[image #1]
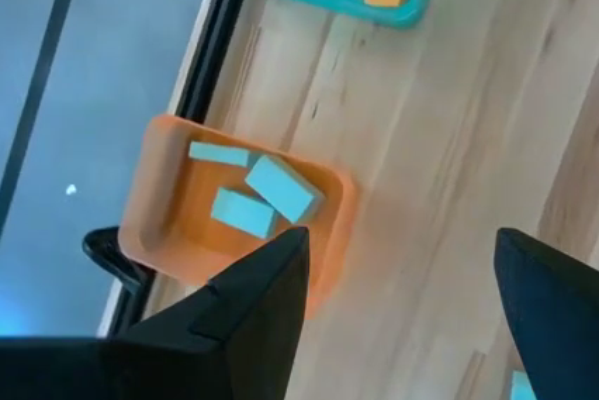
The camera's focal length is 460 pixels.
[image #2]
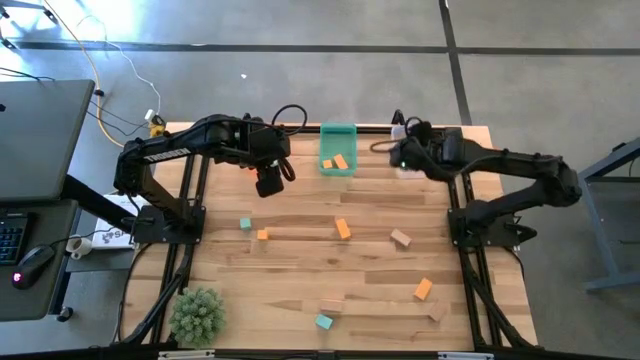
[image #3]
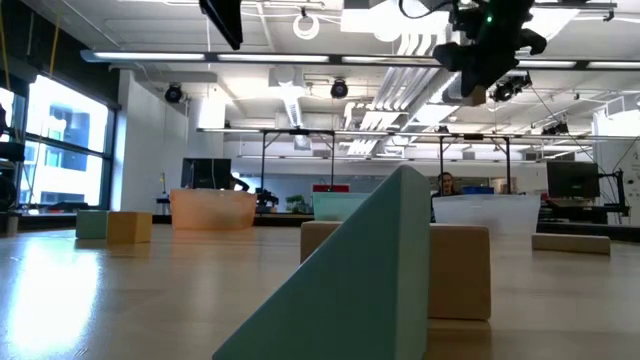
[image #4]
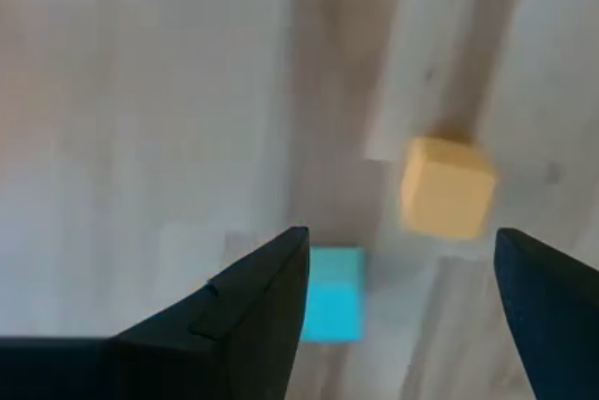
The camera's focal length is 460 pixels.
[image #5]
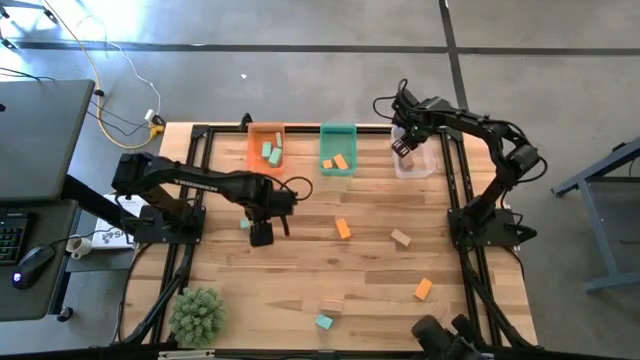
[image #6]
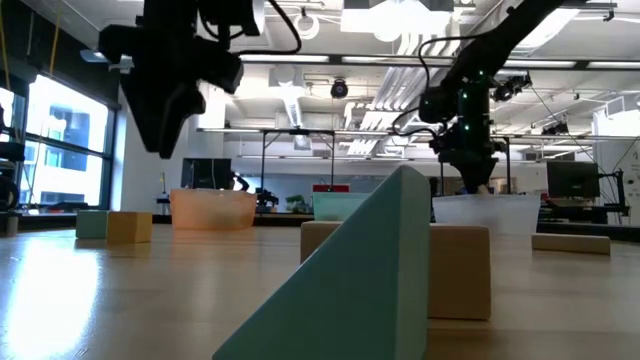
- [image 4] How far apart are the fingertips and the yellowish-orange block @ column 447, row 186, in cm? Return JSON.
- {"value_cm": 6.6}
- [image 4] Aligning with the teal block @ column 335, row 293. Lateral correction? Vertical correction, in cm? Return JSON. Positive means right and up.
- {"right_cm": -2.4, "up_cm": -5.4}
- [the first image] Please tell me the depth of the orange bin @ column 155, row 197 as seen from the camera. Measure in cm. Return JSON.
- {"value_cm": 41.1}
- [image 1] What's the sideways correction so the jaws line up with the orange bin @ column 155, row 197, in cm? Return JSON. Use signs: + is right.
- {"right_cm": -20.5}
